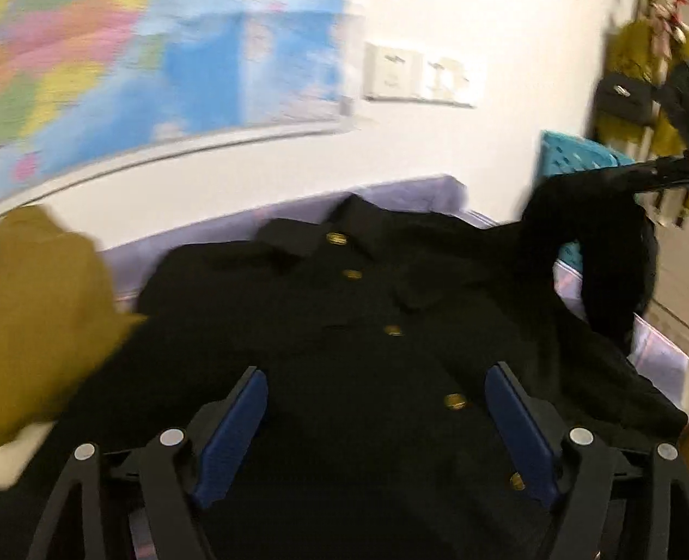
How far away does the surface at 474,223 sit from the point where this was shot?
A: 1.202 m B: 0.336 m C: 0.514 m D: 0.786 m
C
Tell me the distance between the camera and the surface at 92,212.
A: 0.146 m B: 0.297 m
B
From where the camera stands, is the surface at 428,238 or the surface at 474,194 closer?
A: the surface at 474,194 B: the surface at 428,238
B
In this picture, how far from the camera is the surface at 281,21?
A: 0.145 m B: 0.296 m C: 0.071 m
B
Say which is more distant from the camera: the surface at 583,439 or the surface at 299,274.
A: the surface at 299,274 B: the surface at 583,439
A
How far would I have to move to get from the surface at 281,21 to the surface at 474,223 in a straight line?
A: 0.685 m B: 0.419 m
B
